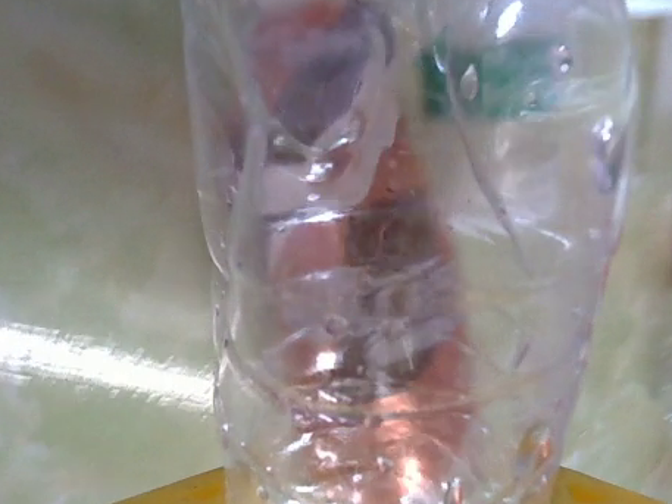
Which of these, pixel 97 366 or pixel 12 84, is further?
pixel 97 366

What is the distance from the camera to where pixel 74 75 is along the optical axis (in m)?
0.146

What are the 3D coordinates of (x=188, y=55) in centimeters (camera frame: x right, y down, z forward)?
(-3.8, -5.1, 15.5)

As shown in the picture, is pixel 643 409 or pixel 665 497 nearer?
pixel 643 409

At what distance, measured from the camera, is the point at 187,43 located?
0.154 metres

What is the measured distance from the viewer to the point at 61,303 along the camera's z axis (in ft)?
0.519

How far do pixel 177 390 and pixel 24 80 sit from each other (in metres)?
0.093

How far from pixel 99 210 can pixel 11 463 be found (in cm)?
7.5

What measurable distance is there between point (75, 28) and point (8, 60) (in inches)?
0.66

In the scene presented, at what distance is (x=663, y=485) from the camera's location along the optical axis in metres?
0.325

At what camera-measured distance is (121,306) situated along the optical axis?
165 mm

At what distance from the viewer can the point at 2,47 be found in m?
0.139

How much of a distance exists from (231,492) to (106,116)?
108mm

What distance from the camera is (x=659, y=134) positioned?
0.236 metres

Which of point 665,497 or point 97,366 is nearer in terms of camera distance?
point 97,366

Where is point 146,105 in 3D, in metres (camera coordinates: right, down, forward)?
(-0.048, -0.038, 0.154)

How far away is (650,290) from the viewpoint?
0.875 ft

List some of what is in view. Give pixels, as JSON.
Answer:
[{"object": "clear bottle", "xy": [400, 297]}]
